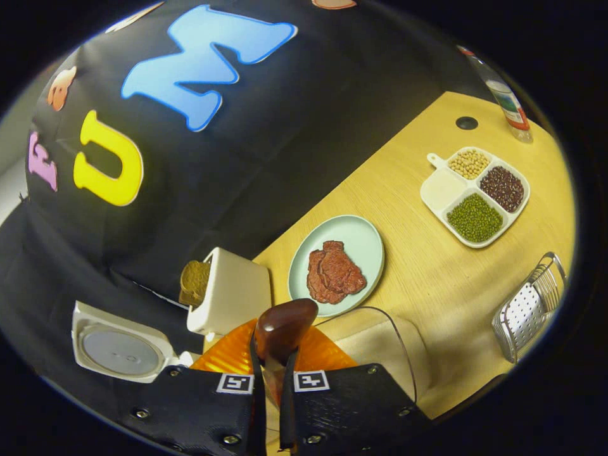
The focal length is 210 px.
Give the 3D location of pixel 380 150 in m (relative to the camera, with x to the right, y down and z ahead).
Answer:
(0.180, -0.195, 0.405)

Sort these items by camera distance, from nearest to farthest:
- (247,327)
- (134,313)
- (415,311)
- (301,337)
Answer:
1. (301,337)
2. (247,327)
3. (415,311)
4. (134,313)

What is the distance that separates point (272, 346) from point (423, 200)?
31.3 cm

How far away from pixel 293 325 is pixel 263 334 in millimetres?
15

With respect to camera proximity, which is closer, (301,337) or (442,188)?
(301,337)

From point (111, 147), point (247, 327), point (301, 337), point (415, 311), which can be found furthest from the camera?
point (111, 147)

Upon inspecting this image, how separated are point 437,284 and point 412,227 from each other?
10.8 centimetres

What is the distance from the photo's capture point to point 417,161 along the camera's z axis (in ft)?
1.057

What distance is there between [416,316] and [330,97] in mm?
424

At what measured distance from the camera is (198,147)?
0.342m

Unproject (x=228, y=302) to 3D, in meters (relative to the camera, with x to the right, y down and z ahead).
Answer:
(-0.134, 0.155, 0.328)

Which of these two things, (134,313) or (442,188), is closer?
(442,188)

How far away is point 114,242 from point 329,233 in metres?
0.665

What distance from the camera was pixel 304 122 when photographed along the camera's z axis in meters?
0.335

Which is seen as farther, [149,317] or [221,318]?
[149,317]

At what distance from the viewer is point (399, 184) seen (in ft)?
1.109

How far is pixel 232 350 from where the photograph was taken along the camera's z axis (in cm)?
8.5

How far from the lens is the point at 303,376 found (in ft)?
0.210

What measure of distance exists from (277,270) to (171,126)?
0.448m

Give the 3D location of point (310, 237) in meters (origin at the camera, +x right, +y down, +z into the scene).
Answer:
(0.013, 0.023, 0.413)

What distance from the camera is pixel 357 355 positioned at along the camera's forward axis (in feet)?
0.746

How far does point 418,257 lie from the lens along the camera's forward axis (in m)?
0.263

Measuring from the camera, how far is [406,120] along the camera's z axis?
0.342 meters
